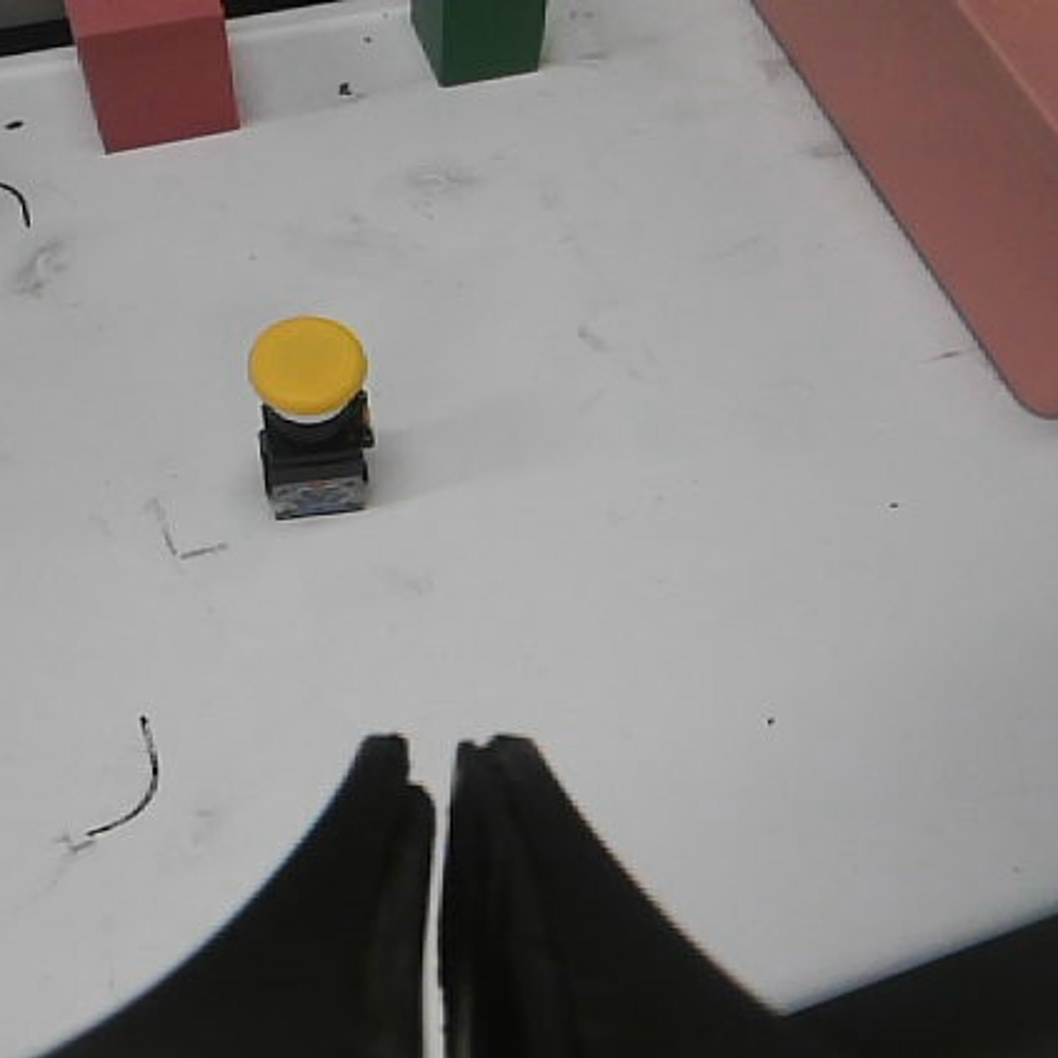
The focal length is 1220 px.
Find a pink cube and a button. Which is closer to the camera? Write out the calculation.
Pink cube: pixel (156, 68), depth ≈ 49.9 cm
Button: pixel (313, 411), depth ≈ 38.7 cm
Depths: 38.7 < 49.9
Answer: button
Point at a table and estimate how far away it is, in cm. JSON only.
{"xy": [709, 624], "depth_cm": 43.6}
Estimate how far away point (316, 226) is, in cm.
51.8
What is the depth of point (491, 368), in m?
0.487
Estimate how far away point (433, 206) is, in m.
0.527
